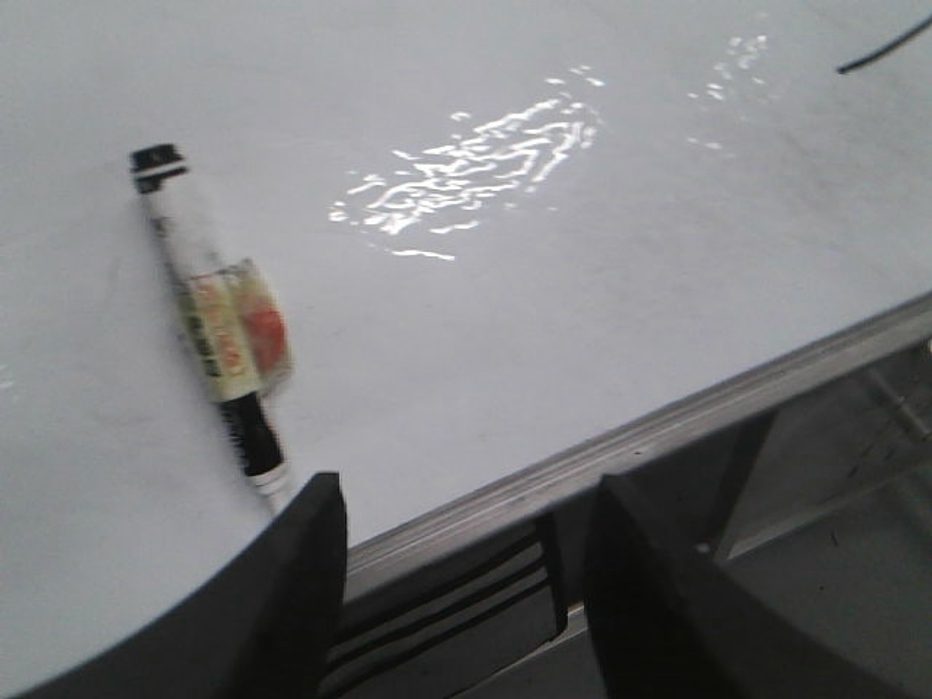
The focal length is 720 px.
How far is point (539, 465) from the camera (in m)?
0.281
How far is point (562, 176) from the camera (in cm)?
26.0
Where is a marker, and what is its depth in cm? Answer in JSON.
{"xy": [211, 324], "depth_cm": 21.8}
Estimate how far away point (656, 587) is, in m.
0.083
